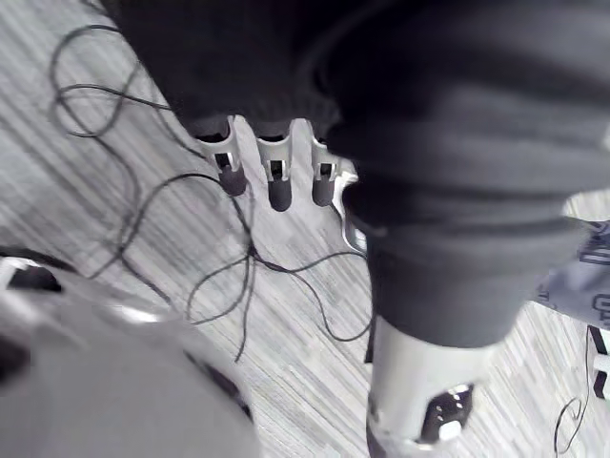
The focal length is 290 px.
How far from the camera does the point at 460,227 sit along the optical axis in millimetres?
60

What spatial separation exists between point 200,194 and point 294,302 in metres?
0.317

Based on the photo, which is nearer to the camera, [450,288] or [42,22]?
[450,288]

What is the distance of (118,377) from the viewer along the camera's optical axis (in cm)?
19.3

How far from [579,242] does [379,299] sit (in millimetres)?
46

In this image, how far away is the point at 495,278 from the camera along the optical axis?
0.210 ft

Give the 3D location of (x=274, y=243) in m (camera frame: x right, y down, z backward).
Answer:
(-0.084, 0.013, -0.635)

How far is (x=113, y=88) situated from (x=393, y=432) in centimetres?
60.2

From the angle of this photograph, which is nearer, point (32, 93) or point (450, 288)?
point (450, 288)

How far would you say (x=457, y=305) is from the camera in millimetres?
67

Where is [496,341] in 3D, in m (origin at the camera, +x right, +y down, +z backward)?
(0.047, 0.026, -0.074)

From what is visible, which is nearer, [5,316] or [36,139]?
[5,316]

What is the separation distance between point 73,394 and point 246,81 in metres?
0.192

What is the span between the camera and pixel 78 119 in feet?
1.501

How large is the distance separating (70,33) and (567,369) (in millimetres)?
2131

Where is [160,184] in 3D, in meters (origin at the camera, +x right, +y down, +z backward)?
(-0.274, -0.096, -0.519)

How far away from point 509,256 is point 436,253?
0.050 feet

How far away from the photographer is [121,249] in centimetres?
50.2

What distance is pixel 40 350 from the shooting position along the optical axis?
6.55 inches

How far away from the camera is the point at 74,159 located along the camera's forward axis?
0.461m

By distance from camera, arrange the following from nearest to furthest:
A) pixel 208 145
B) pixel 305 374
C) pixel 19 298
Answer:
1. pixel 208 145
2. pixel 19 298
3. pixel 305 374

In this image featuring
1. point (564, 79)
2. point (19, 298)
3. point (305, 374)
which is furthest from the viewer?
point (305, 374)

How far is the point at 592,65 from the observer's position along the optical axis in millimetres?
44
